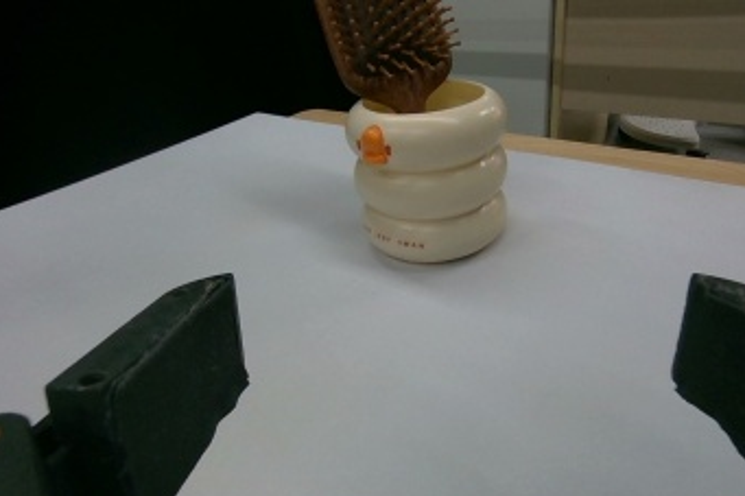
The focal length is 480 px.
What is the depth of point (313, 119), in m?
0.69
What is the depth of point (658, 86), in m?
1.29
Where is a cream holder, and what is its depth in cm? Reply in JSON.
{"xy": [433, 162], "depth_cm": 27.3}
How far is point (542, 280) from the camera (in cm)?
29.1
